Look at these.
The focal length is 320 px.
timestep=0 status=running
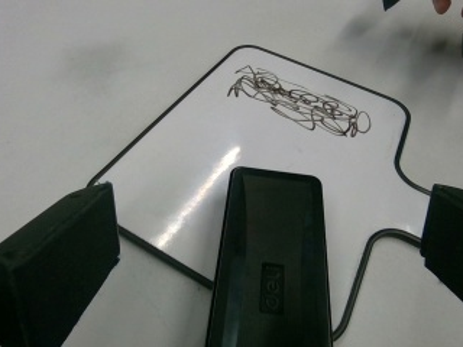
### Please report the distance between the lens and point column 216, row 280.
13.3 centimeters.

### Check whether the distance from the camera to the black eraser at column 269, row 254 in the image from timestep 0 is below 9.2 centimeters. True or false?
False

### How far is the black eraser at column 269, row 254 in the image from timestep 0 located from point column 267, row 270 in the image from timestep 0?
Just about 0.8 centimeters.

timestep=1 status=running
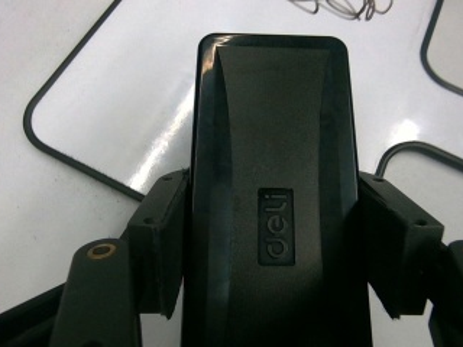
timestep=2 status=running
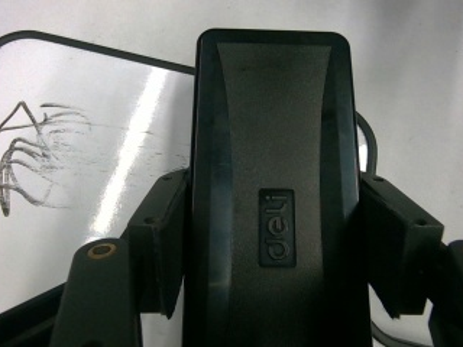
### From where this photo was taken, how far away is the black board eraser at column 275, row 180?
8.1 centimeters from the camera.

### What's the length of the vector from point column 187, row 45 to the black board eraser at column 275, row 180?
I get 8.4 centimeters.

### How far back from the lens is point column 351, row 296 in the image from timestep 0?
15.9 centimeters.

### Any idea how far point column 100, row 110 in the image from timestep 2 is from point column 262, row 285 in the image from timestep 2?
Best guess: 9.3 centimeters.

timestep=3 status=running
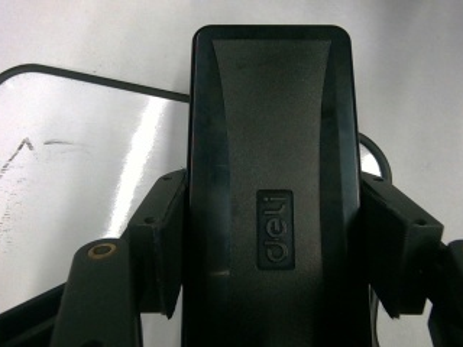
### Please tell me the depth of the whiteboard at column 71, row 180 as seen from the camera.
Looks like 12.0 centimeters.

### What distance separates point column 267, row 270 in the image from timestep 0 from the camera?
Around 13.5 centimeters.

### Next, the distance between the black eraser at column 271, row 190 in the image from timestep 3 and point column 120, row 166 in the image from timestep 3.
They're about 6.6 centimeters apart.

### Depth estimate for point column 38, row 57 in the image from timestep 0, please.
26.9 centimeters, roughly.

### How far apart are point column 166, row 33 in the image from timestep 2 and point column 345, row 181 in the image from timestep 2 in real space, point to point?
Just about 10.2 centimeters.

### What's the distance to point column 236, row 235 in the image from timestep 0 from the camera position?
It's roughly 14.4 centimeters from the lens.

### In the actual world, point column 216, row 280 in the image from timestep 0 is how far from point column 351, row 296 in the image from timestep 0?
~7.5 centimeters

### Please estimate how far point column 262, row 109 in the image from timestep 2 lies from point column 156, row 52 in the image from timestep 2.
I get 7.2 centimeters.

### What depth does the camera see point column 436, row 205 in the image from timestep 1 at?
Somewhere near 14.2 centimeters.

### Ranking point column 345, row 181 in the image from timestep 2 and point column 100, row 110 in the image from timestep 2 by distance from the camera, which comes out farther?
Point column 100, row 110 in the image from timestep 2 is further.

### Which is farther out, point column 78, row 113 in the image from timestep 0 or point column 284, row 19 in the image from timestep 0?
The farther one is point column 284, row 19 in the image from timestep 0.

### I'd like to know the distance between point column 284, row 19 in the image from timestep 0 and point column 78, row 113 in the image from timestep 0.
It's about 22.9 centimeters.

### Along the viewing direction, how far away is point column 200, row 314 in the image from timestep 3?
Roughly 7.4 centimeters.

